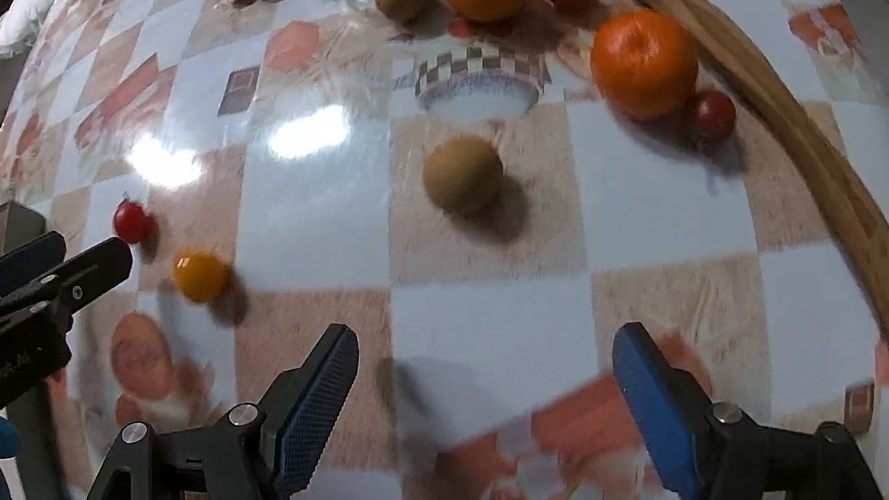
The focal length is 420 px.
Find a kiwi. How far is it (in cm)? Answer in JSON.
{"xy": [463, 175], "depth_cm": 12.3}
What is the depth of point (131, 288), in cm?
14.4
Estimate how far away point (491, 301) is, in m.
0.132
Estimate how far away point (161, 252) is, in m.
0.147
